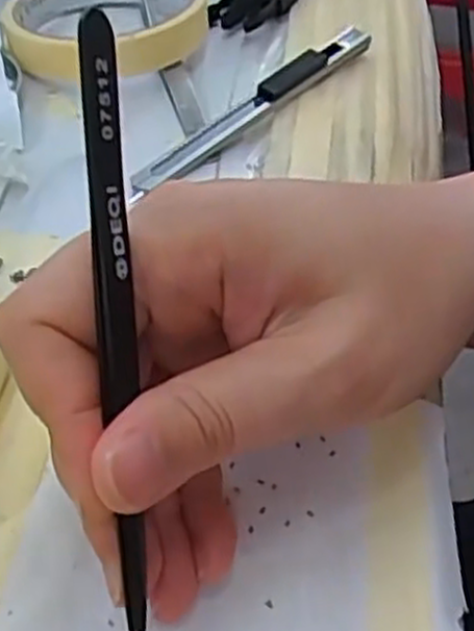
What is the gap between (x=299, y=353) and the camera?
0.173 metres

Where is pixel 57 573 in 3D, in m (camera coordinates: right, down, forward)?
(-0.043, 0.062, 0.191)

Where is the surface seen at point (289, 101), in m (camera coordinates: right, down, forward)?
(0.020, -0.083, 0.345)

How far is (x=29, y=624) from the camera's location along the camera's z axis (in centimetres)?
18.3

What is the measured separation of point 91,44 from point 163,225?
0.035 m

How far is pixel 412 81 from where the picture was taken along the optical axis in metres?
0.379

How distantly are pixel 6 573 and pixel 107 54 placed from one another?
4.64 inches

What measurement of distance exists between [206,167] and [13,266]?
0.088 meters

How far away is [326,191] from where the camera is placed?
19.2 centimetres

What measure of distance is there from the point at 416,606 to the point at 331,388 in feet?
0.210

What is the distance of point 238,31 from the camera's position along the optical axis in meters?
0.400

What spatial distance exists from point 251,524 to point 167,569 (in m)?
0.032

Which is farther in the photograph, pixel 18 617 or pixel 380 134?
pixel 380 134

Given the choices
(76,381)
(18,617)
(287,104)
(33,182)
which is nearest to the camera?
(76,381)

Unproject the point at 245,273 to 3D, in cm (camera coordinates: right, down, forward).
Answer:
(0.2, -0.8, 17.2)

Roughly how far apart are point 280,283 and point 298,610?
78 mm

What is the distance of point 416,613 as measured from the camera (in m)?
0.194

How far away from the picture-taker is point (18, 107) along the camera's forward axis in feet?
1.096

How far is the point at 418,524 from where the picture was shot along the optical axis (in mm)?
212

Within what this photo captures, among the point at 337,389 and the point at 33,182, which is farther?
the point at 33,182

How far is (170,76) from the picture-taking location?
364 millimetres

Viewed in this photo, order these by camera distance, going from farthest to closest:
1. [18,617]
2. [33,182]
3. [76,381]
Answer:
[33,182] > [18,617] > [76,381]
